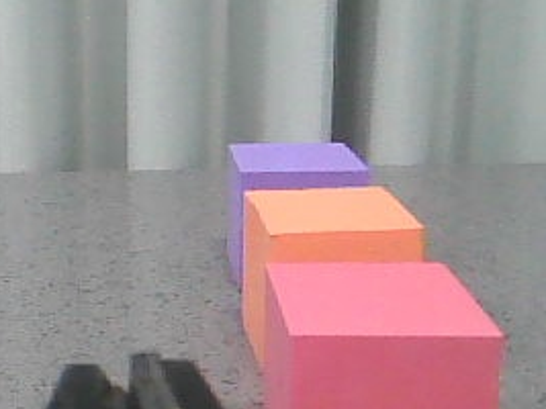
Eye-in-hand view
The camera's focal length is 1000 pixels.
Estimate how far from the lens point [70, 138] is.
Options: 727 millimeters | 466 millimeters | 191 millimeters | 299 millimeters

727 millimeters

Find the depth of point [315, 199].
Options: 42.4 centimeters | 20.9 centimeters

42.4 centimeters

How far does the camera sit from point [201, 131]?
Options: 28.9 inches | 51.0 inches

28.9 inches

